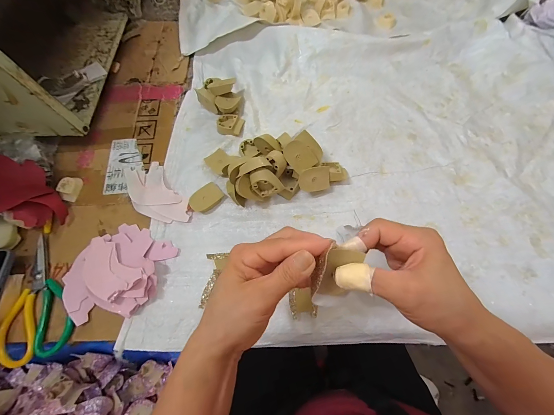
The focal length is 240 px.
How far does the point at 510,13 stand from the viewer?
0.530 metres

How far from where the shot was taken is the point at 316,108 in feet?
1.603

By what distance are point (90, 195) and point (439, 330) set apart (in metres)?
0.556

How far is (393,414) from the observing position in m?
0.312

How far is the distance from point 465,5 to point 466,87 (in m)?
0.291

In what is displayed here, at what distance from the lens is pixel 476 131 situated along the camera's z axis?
459 millimetres

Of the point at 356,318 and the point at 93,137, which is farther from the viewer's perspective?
the point at 93,137

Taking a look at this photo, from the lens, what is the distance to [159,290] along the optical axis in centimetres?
37.3

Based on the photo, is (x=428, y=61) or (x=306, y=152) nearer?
(x=306, y=152)

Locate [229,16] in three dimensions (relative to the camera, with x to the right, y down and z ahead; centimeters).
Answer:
(-11.9, -48.0, 59.6)

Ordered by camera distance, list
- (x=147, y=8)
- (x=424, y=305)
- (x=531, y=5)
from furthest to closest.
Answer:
(x=147, y=8), (x=531, y=5), (x=424, y=305)

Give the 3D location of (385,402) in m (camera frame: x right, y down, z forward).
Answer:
(0.156, 0.281, 0.342)

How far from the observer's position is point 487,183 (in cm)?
40.6

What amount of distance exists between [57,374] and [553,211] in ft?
2.898

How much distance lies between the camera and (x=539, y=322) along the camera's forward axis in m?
0.326

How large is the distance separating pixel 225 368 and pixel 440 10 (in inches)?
34.21

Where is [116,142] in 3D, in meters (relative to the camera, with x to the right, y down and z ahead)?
(-0.322, -0.131, 0.478)

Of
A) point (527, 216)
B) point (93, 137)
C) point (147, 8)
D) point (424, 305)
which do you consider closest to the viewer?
point (424, 305)

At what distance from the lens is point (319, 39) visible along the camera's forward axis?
0.502 metres

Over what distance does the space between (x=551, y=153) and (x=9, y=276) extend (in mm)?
920

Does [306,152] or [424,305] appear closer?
[424,305]

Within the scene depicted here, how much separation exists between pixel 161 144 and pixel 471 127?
61.0cm

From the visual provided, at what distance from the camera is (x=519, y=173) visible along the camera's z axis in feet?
1.350
